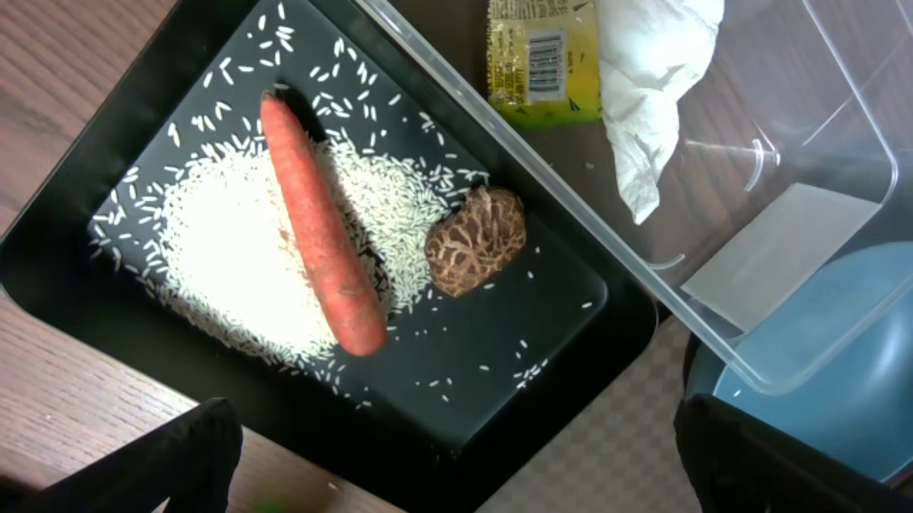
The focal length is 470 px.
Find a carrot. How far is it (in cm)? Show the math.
Pixel: (347, 297)
Edge pixels: (261, 102), (371, 352)
Size in the image = √((371 - 261)² + (352 - 102)²) = 273 px
Real size ≈ 13.3 cm
Distance = focal length × real size / size in the image = 470 × 13.3 / 273 = 22.9 cm
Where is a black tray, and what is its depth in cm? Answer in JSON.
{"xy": [430, 451], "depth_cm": 30.8}
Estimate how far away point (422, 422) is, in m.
0.30
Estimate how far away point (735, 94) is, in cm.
26.4
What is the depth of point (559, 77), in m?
0.21
